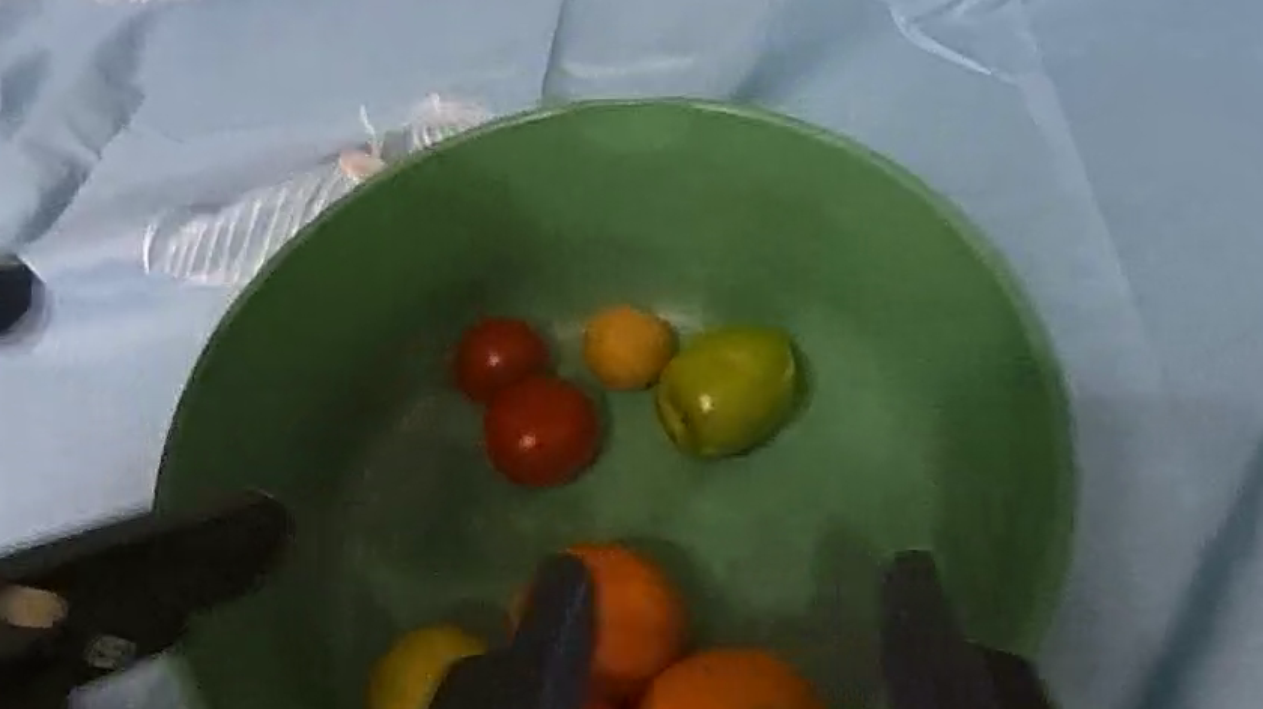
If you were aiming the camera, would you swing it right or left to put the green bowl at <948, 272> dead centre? Right
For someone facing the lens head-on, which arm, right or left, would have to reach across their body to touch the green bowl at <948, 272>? Right
